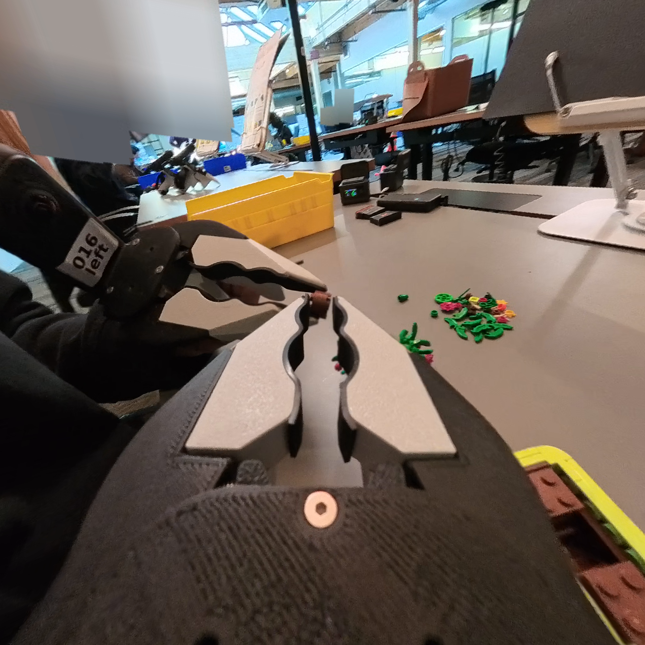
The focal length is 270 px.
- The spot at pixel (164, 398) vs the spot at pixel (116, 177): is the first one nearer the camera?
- Yes.
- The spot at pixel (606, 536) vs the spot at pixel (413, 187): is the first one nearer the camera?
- Yes.
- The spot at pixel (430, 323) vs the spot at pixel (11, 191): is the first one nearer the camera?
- No.
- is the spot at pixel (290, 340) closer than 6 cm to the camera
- No.
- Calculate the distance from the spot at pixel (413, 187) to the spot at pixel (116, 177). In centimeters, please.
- 161.6 cm.
